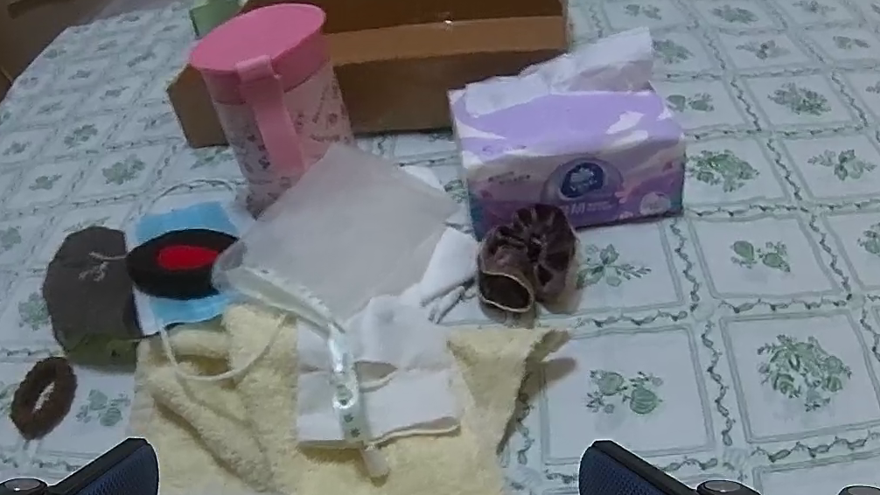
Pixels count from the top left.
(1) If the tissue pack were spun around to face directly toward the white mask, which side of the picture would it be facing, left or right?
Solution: Left
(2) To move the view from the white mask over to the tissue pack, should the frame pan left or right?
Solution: Right
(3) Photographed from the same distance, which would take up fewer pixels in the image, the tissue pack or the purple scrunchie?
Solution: The purple scrunchie
